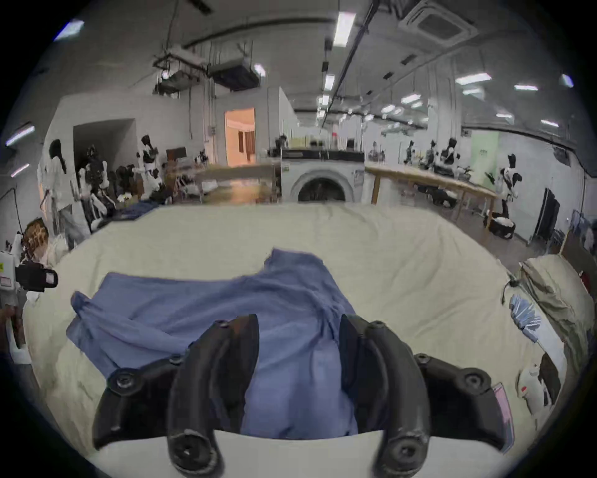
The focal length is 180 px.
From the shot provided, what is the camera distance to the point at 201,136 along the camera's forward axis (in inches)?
181.29

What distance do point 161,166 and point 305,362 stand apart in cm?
580.7

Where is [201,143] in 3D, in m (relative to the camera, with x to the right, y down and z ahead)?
(-3.173, -3.128, 4.721)

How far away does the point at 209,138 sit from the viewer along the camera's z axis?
4920mm

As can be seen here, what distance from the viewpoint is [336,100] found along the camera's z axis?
19.910 ft

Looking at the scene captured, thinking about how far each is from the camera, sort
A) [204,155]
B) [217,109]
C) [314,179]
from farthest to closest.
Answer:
[217,109], [204,155], [314,179]

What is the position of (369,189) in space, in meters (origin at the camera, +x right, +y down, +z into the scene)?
(0.546, -0.382, 1.248)

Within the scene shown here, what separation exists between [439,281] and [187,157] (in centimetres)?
638.3

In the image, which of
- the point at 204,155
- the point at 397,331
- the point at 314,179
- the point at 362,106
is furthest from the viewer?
the point at 362,106

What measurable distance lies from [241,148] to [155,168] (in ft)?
12.212

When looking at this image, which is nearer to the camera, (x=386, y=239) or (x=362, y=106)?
(x=386, y=239)

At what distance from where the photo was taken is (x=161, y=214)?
78.1 cm

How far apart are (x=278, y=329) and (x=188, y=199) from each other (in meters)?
4.022

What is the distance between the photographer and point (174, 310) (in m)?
0.259

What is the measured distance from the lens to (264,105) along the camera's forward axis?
4.773 m

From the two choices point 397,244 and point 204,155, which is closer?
point 397,244

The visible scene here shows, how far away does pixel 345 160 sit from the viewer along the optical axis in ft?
3.599

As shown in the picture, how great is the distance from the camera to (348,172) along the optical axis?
44.70 inches

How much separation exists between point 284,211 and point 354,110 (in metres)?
8.254

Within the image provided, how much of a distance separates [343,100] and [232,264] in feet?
28.284

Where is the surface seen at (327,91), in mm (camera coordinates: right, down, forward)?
(1250, -6398, 5857)

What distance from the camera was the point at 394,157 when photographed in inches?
237.77

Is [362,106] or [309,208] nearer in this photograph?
[309,208]
